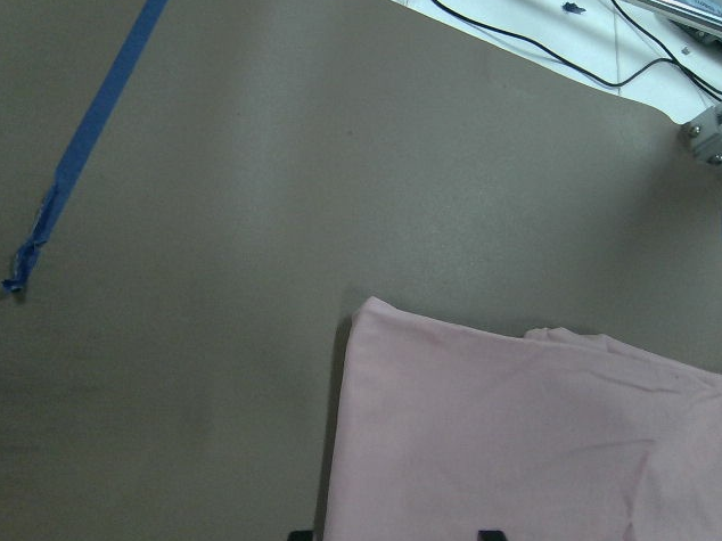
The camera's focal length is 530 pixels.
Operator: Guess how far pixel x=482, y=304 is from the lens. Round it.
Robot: About 0.28 metres from the camera.
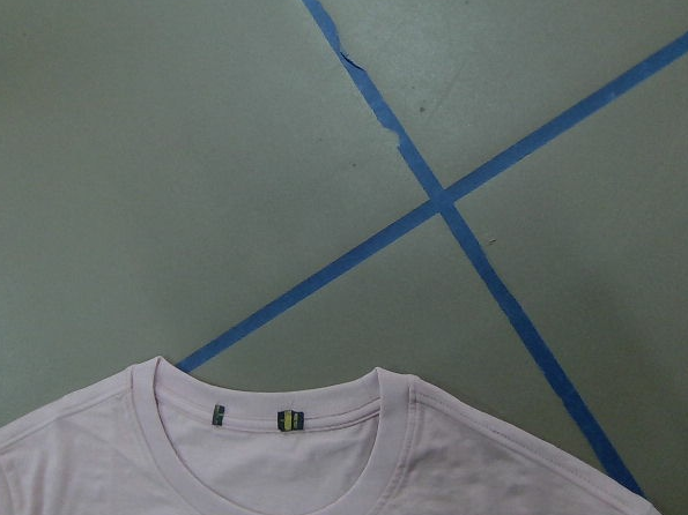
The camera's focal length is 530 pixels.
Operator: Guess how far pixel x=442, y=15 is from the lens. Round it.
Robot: About 0.34 metres from the camera.
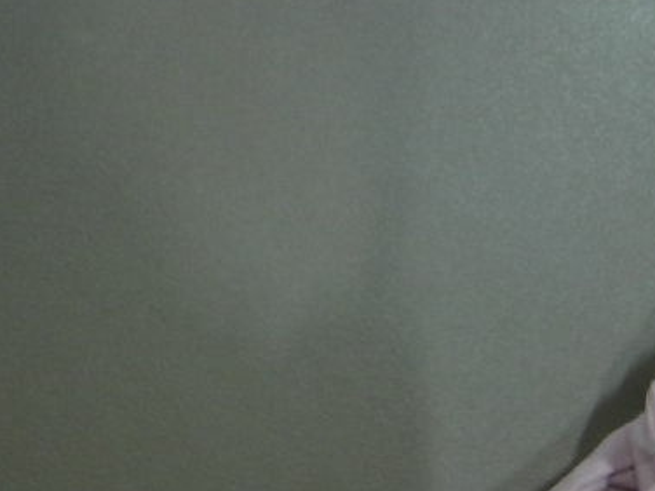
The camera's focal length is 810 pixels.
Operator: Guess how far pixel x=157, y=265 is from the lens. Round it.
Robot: About 0.16 metres from the camera.
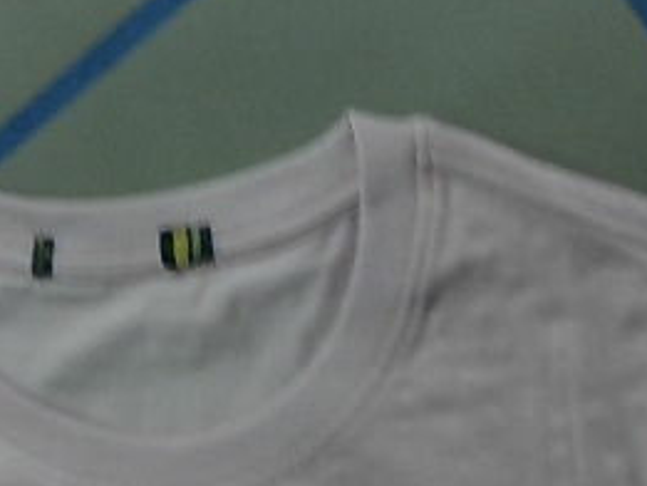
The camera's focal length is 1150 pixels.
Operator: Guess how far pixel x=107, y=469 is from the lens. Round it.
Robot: About 0.35 metres from the camera.
